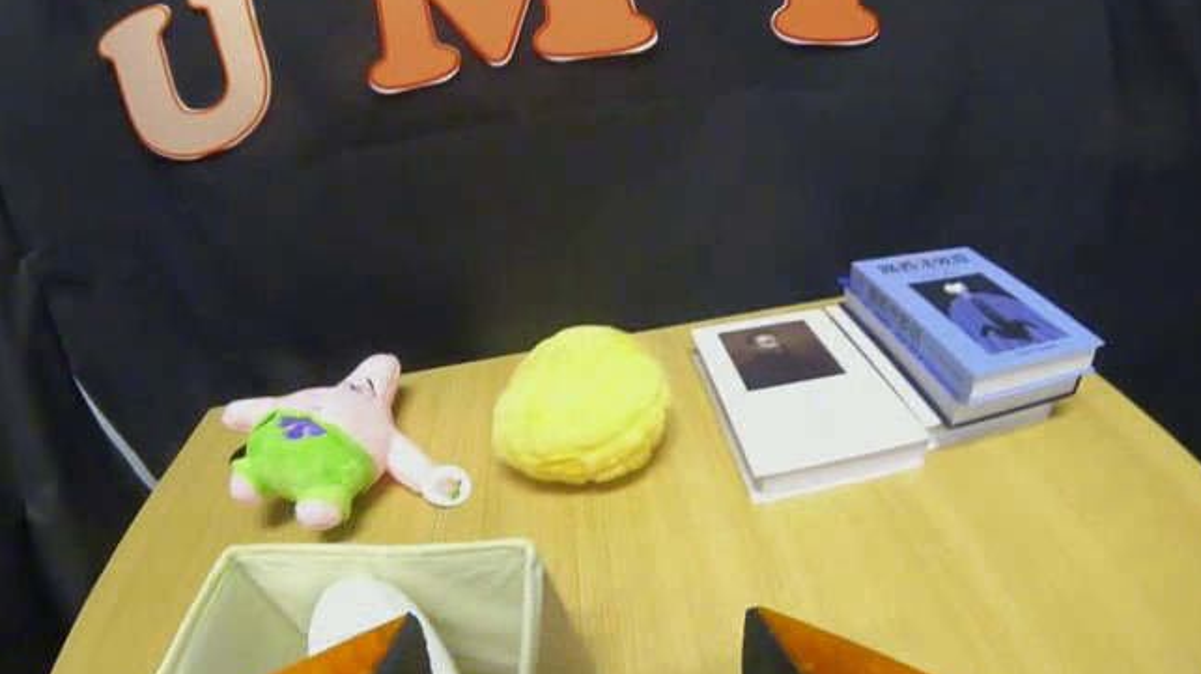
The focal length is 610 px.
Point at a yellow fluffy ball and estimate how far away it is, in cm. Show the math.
Position in the image: (581, 406)
Opposite edges: (494, 406), (669, 406)
Span in the image = 669 − 494 = 175 px
Real span ≈ 14.7 cm
Distance from the camera = focal length × real span / span in the image = 610 × 14.7 / 175 = 51.2 cm
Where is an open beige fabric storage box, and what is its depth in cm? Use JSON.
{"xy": [490, 570], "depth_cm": 26.4}
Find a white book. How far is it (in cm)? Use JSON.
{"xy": [809, 402], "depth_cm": 53.3}
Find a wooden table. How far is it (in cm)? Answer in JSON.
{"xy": [1052, 553], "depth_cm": 35.1}
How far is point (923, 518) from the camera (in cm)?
42.3
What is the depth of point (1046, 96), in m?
0.651
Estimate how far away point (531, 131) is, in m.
0.705
